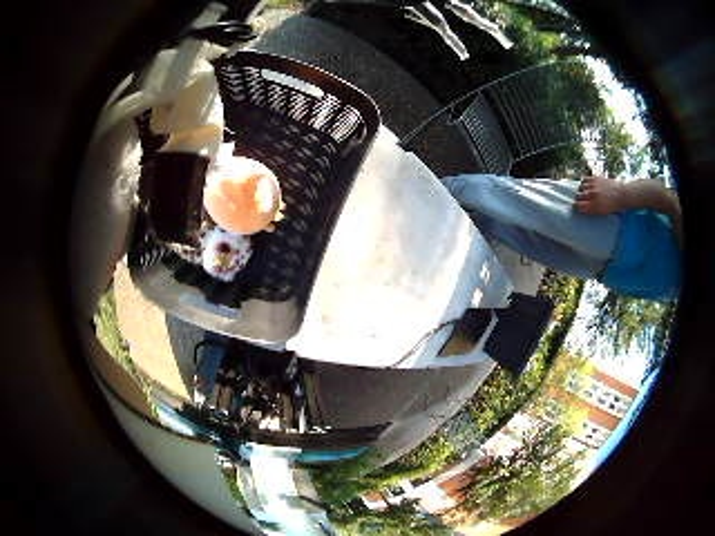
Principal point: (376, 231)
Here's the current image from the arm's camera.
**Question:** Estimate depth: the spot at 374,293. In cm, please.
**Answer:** 41.1

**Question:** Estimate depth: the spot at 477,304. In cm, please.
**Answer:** 66.4

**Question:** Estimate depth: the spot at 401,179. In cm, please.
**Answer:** 38.5

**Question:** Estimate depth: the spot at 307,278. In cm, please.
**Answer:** 22.5

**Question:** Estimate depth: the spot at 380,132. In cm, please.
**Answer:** 34.3

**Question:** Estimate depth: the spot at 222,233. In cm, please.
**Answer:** 19.0

